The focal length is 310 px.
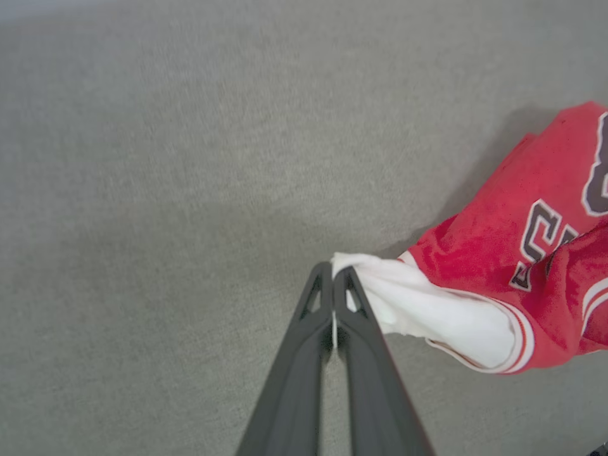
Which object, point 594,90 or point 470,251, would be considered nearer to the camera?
point 470,251

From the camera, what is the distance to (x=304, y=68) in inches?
9.37

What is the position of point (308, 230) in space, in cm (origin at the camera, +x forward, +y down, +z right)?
(21.9, 0.1, 0.3)

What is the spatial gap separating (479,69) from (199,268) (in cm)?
27.9

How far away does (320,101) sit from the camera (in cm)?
23.4

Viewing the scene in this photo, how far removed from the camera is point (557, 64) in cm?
26.0

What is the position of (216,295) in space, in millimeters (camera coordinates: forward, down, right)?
(213, 44, -57)

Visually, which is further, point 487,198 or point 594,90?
point 594,90

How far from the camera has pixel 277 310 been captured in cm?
21.4

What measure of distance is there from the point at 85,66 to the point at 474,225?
1.002ft

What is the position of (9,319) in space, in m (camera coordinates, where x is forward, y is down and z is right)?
(0.207, 0.058, -0.185)

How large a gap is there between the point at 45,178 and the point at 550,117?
0.40 m

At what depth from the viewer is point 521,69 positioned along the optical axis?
0.25 metres

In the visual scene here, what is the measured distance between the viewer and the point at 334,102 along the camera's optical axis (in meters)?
0.23

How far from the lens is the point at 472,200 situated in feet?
0.71

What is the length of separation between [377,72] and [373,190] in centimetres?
10.0

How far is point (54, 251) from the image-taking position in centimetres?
21.3

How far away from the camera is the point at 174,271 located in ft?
0.70

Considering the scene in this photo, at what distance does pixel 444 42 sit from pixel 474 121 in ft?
0.26

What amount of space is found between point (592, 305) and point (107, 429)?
1.094 feet
